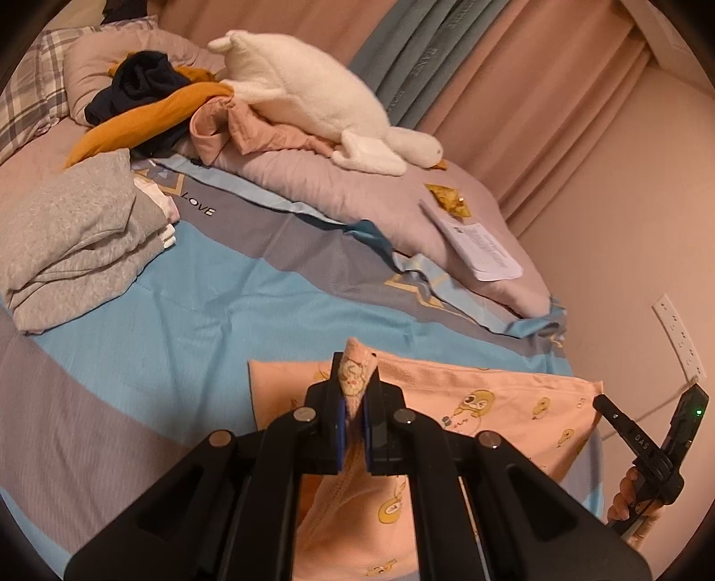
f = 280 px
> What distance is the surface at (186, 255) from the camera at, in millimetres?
282
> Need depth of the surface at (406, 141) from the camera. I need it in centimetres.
77
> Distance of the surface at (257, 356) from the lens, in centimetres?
25
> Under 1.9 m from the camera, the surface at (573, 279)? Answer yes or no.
yes
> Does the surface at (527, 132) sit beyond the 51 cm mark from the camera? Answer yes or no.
yes
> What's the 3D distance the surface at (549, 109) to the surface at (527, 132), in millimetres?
204
